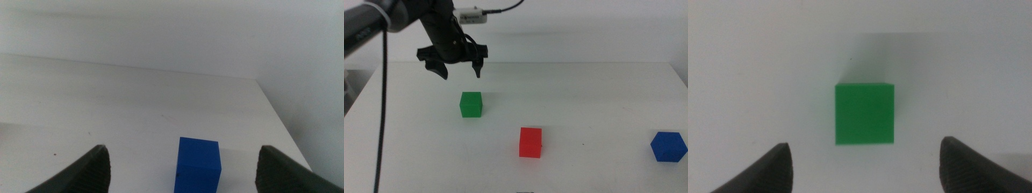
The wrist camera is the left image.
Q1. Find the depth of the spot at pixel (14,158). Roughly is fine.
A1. around 32 cm

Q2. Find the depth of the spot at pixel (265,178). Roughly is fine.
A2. around 11 cm

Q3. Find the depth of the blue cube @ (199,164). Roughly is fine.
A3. around 27 cm

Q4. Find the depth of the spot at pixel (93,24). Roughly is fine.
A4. around 61 cm

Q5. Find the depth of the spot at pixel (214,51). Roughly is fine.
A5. around 62 cm

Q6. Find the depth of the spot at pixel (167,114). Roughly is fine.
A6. around 45 cm

